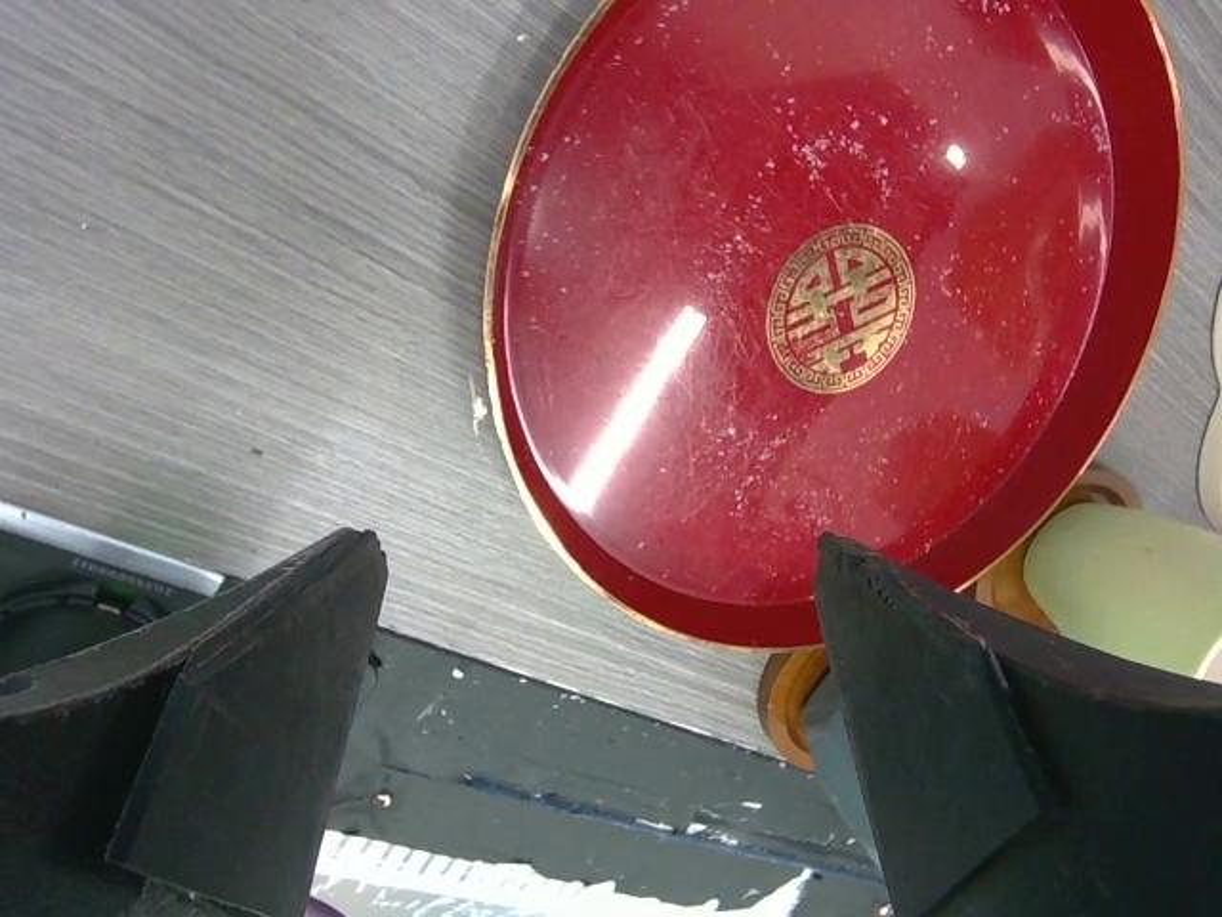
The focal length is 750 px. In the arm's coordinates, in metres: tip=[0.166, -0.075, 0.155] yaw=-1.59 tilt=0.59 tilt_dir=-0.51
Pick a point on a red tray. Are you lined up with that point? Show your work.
Red tray: at (829, 266)
Going straight down, the gripper lands at: (492, 396)
Gap right in the image ≈ 0.141 m
Gap up in the image ≈ 0.037 m
Image right, in the arm's axes = (cos(yaw), sin(yaw)) = (cos(-1.59), sin(-1.59)) = (-0.019, -1.000)
Image up, in the arm's axes = (-sin(yaw), cos(yaw)) = (1.000, -0.019)
Move = gap right × image right + gap up × image up = 0.141 × (-0.019, -1.000) + 0.037 × (1.000, -0.019) = (0.034, -0.142) m
New position = tip + move = (0.166, -0.075) + (0.034, -0.142) = (0.200, -0.217) m
Distance to move = √(0.034² + (-0.142)²) = 0.146 m
Lined up (within 0.02 m)? 0.146 ≥ 0.02, so no
